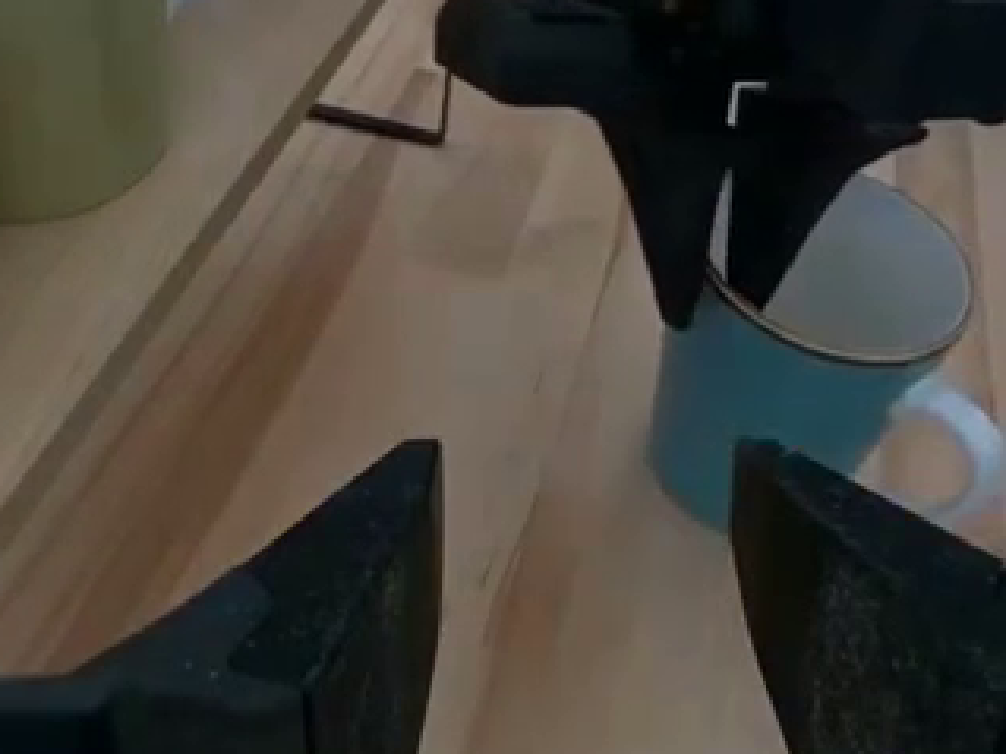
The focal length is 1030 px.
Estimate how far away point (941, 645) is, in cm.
6.5
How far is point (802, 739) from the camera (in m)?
0.087
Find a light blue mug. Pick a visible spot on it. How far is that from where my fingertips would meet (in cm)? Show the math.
Where the fingertips would meet: pixel (603, 494), depth ≈ 11.0 cm
Light blue mug: pixel (805, 370), depth ≈ 32.2 cm
Ahead = object depth - fingertip depth = 32.2 - 11.0 = 21.2 cm
Right of the fingertips ≈ 8.3 cm
Down from the fingertips ≈ -0.2 cm
Straight-line distance = √(ahead² + right² + down²) = √(21.2² + 8.3² + (-0.2)²) = 22.8 cm
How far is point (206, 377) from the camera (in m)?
0.428
